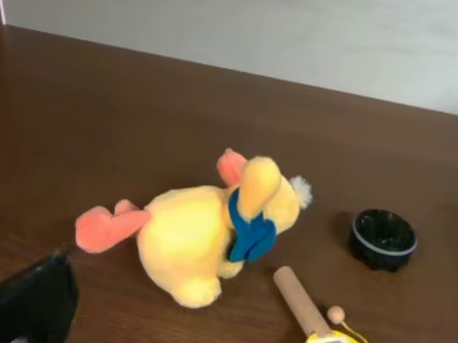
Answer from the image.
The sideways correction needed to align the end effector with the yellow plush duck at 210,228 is 1.6 inches left.
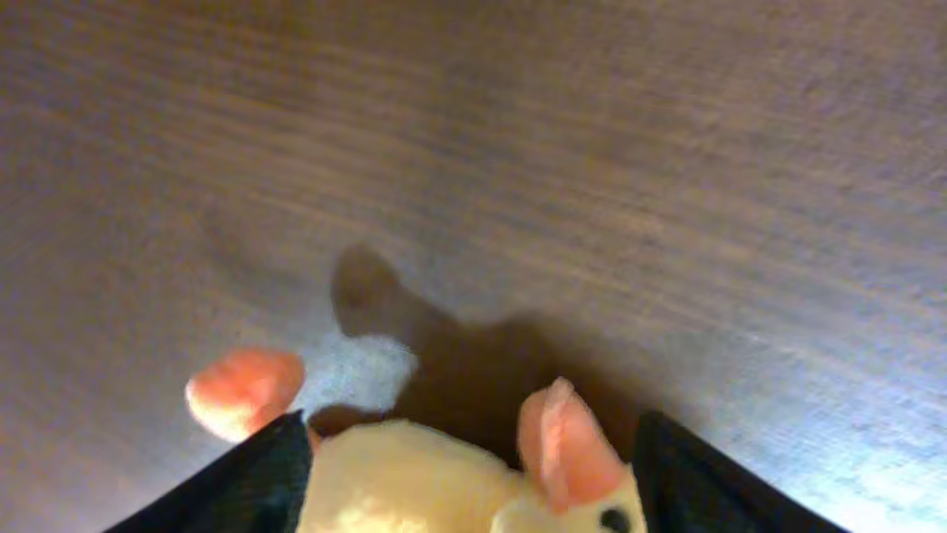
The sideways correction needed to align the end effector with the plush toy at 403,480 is 0.7 inches left.
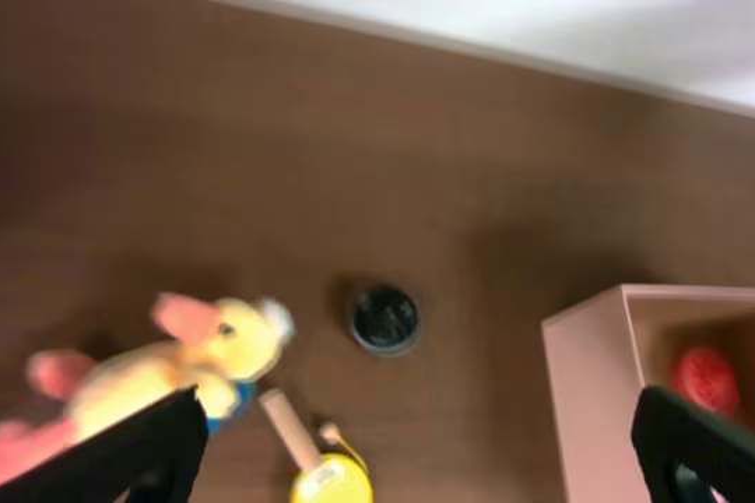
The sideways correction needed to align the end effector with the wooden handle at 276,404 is 3.9 inches left.
